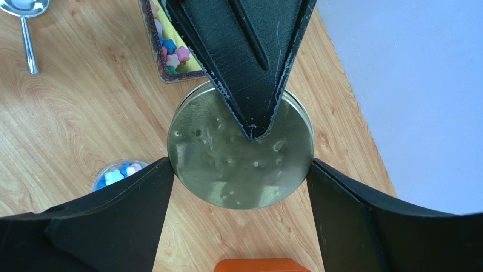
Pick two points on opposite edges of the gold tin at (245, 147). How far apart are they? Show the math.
Actual size ≈ 7.9 cm
Edges: (167, 139), (313, 154)
Apparent size = √((313 − 167)² + (154 − 139)²) = 147 px
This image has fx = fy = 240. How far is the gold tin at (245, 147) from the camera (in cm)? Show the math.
Depth = focal length × actual size ÷ apparent size = 240 × 7.9 ÷ 147 = 12.9 cm
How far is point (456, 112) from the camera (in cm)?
45.0
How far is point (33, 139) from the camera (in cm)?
30.1
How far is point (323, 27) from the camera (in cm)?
55.0
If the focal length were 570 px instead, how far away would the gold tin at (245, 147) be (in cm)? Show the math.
Depth = focal length × actual size ÷ apparent size = 570 × 7.9 ÷ 147 = 30.6 cm
